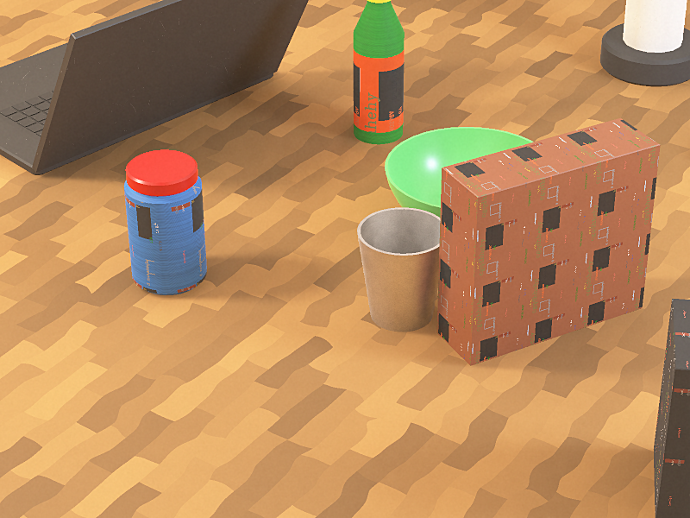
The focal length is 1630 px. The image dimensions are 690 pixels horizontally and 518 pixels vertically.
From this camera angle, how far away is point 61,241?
5.530ft

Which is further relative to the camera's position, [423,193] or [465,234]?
[423,193]

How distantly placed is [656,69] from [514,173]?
594 millimetres

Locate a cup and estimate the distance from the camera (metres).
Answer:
(400,275), 1.499 metres

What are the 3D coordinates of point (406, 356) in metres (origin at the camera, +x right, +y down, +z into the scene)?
(0.057, 0.090, 1.511)

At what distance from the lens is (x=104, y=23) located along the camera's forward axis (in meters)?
1.650

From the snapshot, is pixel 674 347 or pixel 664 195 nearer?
pixel 674 347

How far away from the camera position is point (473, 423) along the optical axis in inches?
56.15

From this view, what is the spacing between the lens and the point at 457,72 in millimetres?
2014

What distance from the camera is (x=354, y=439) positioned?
4.623 ft

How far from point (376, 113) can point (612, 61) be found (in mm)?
336

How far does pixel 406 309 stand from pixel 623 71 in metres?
0.600

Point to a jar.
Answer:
(166, 222)

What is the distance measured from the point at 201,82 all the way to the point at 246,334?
44.9 cm

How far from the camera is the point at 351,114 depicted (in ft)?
6.302

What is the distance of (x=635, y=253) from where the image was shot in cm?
153.2

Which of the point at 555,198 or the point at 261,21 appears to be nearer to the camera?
the point at 555,198

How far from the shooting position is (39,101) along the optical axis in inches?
75.80

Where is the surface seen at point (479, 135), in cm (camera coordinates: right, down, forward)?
(14.5, -13.2, 175.6)
